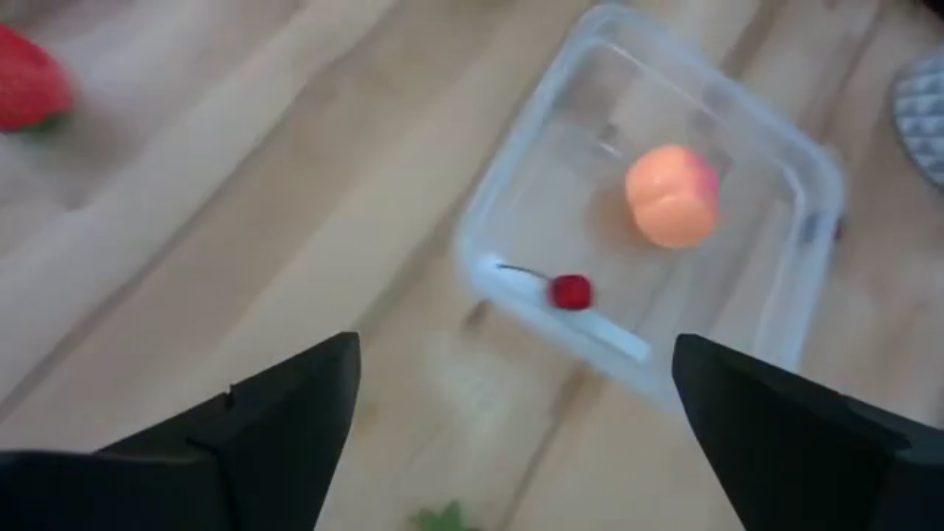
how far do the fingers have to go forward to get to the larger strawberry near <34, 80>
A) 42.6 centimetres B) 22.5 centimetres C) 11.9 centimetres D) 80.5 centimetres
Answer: C
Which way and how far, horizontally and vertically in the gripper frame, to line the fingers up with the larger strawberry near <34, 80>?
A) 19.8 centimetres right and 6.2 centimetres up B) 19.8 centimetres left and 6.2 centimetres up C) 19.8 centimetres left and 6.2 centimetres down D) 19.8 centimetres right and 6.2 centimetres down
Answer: B
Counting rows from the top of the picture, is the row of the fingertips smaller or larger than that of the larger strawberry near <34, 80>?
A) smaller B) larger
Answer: B
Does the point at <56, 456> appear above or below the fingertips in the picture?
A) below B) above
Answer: A
